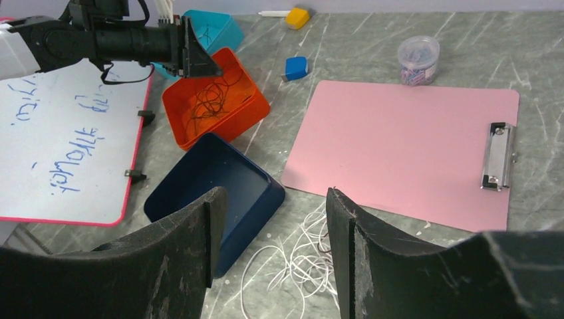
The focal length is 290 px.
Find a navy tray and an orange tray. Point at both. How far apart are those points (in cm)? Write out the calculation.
Navy tray: at (212, 166), depth ≈ 55.2 cm
Orange tray: at (218, 104), depth ≈ 62.5 cm
Offset across the image ≈ 13.2 cm
Depth offset = 62.5 - 55.2 = 7.3 cm
Straight-line distance = sqrt(offset across the image^2 + depth offset^2) = sqrt(13.2^2 + 7.3^2) = 15.1 cm
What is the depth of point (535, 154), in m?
0.36
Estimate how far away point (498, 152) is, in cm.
37.5
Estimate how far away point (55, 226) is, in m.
0.66
